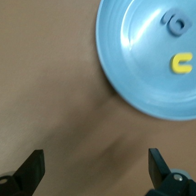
For the TCP to aim directly at the grey letter at (176, 22), the required in-plane correction is 9 cm right and 13 cm up.
The yellow letter at (175, 63) sits 14 cm from the gripper's fingertips.
The horizontal and vertical correction to target the blue plate at (144, 95) is 5 cm right and 4 cm up.
